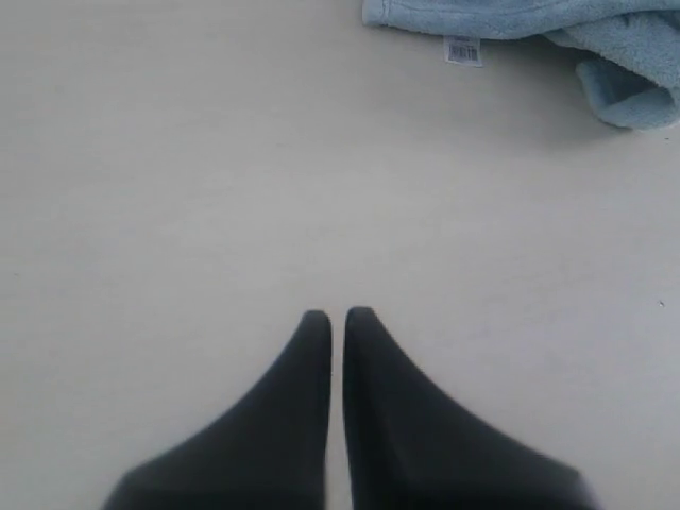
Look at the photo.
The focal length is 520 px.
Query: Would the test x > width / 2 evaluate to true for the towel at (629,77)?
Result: yes
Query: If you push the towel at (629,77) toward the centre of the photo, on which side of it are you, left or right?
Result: right
